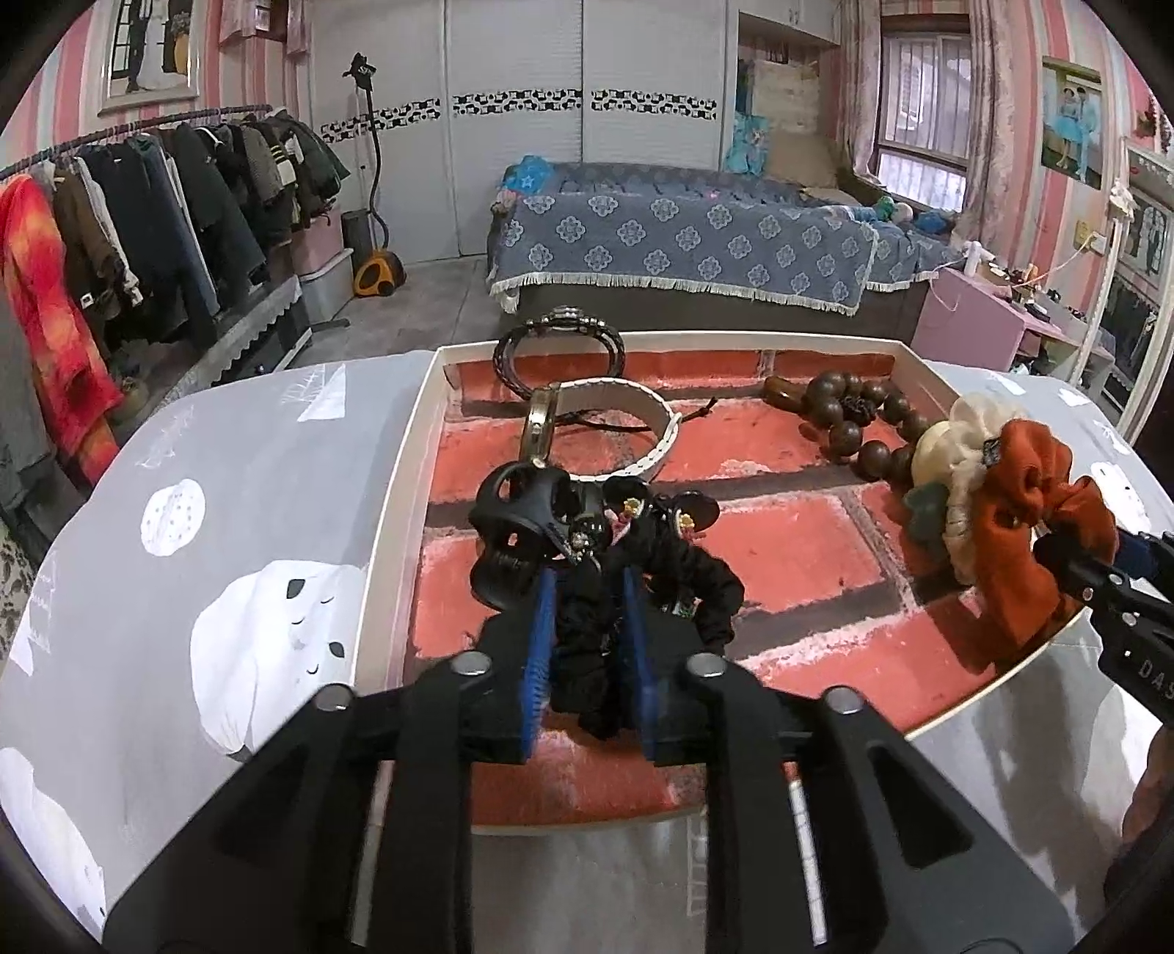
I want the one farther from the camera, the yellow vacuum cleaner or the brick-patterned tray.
the yellow vacuum cleaner

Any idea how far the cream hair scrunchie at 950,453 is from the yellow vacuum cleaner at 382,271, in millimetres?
around 3022 millimeters

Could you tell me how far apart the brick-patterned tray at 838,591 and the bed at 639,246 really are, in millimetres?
around 1299 millimeters

